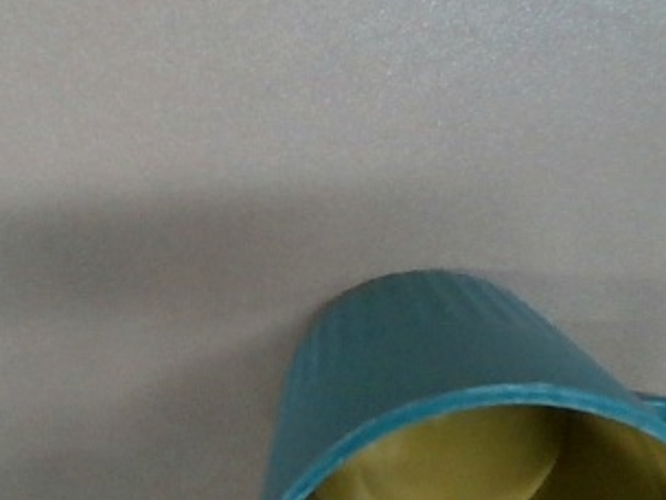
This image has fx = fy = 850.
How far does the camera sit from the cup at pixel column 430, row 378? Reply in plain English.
The z-distance from the camera to the cup at pixel column 430, row 378 is 5.0 inches.
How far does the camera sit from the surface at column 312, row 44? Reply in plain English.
The z-distance from the camera to the surface at column 312, row 44 is 7.8 inches.
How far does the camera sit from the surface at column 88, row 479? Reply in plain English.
The z-distance from the camera to the surface at column 88, row 479 is 8.5 inches.
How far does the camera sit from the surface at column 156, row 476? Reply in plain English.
The z-distance from the camera to the surface at column 156, row 476 is 8.6 inches.
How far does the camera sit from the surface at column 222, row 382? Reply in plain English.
The z-distance from the camera to the surface at column 222, row 382 is 8.4 inches.
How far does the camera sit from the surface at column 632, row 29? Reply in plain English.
The z-distance from the camera to the surface at column 632, row 29 is 7.9 inches.
